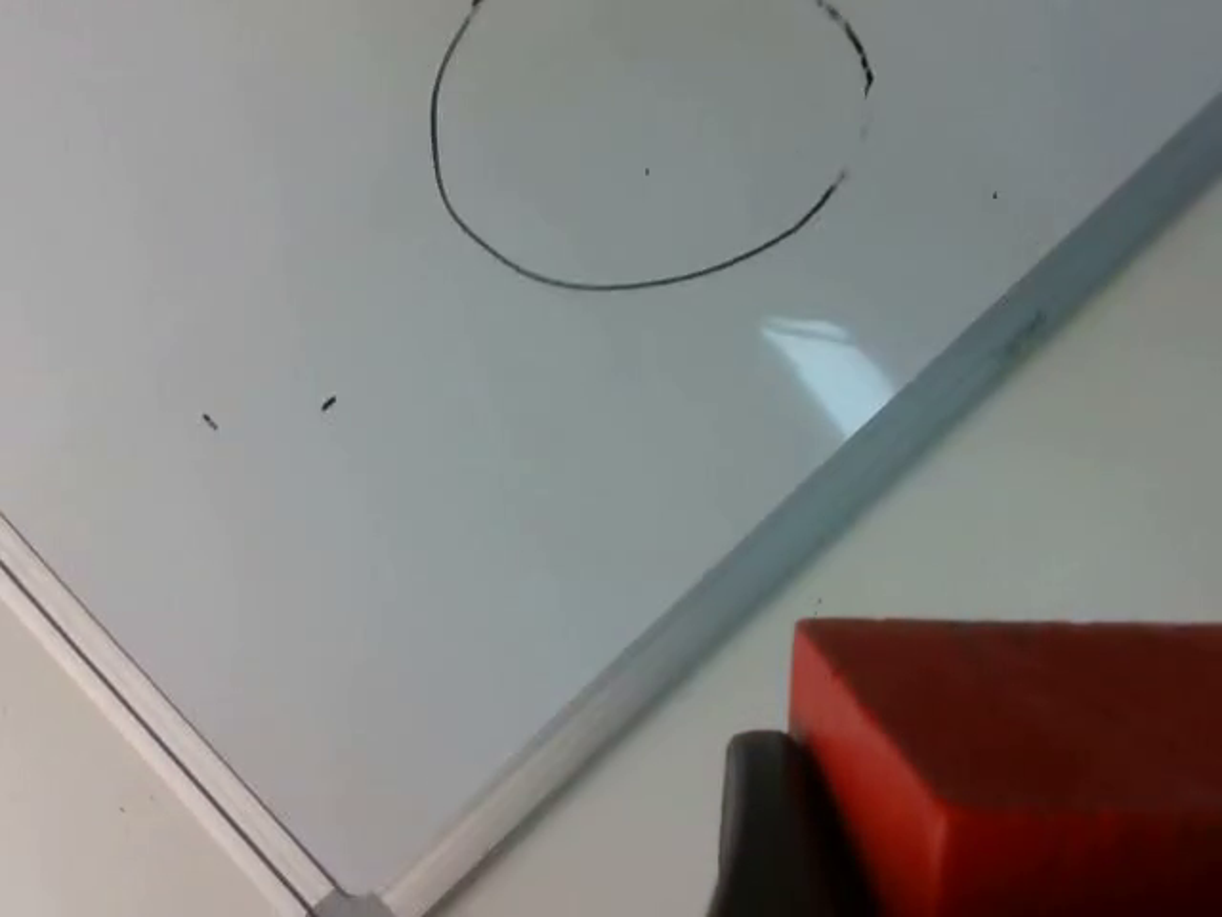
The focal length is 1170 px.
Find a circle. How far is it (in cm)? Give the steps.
Pixel: (650, 155)
Edges: (440, 142), (856, 142)
Apparent size = 856 − 440 = 416 px
Physical size ≈ 13.9 cm
Distance from the camera = focal length × physical size / apparent size = 1170 × 13.9 / 416 = 39.1 cm
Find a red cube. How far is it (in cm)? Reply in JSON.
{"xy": [1012, 767], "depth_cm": 8.5}
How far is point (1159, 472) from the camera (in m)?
0.392
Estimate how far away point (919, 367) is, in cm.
38.9
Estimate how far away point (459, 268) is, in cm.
38.5
